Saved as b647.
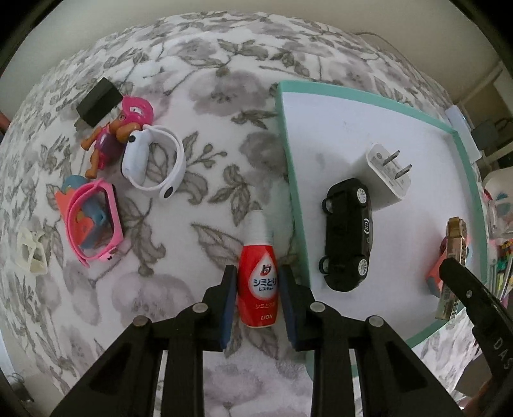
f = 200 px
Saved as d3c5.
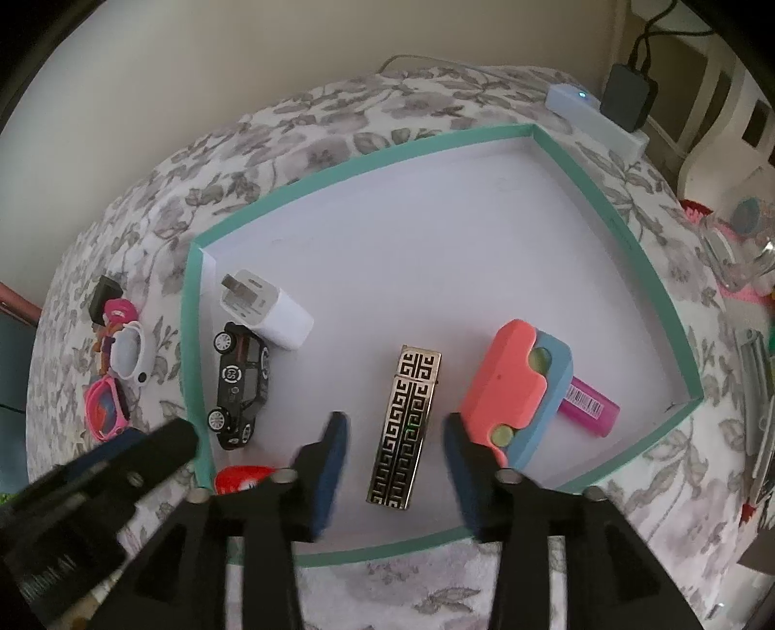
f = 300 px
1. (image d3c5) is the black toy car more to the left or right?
Left
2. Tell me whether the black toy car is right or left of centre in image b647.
Right
